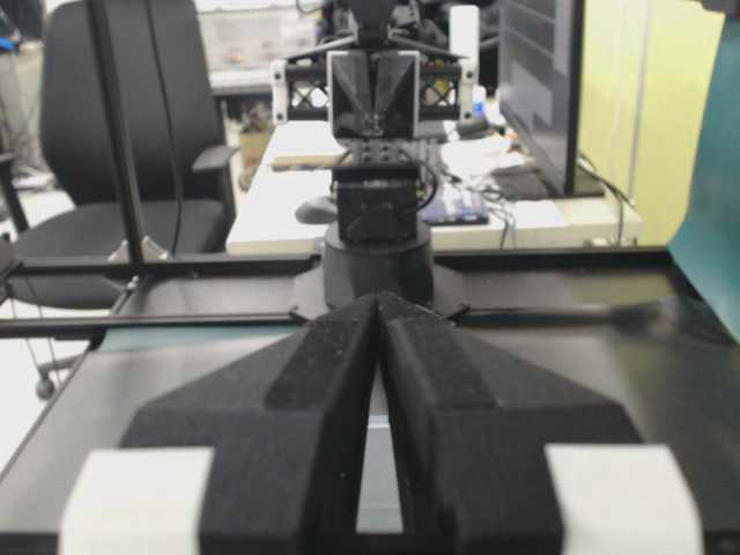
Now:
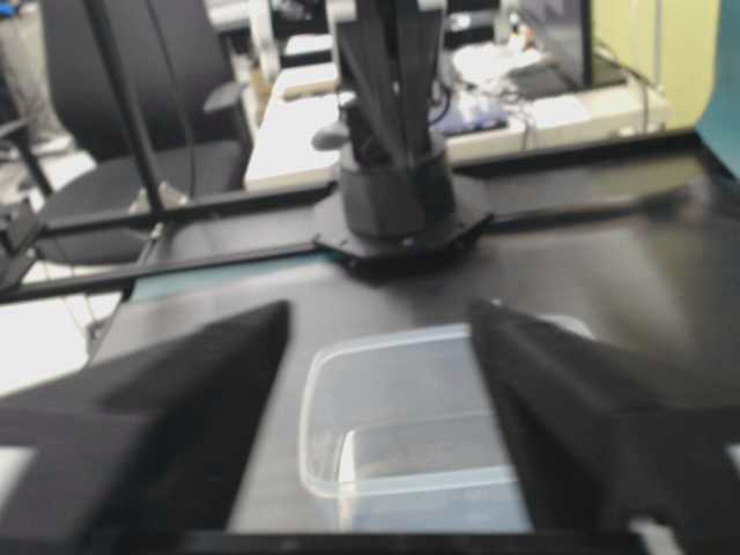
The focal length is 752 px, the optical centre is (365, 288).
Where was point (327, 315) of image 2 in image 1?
hidden
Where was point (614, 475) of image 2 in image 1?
on the gripper
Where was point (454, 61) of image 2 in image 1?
[442, 154]
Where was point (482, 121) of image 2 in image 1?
[464, 215]
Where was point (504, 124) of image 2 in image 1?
[485, 220]
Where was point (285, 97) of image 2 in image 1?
[274, 167]
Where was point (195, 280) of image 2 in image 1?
[167, 337]
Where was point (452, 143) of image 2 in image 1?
[435, 232]
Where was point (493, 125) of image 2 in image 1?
[474, 220]
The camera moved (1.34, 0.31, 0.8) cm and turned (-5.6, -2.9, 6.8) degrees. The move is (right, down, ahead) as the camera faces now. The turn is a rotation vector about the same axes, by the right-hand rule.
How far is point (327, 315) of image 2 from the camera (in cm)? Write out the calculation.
In image 1: hidden, so can't triangulate
Depth by eye ≈ 68.4 cm
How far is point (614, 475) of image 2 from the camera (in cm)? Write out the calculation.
In image 1: it moves with the camera, so can't triangulate
Depth by eye ≈ 8.2 cm
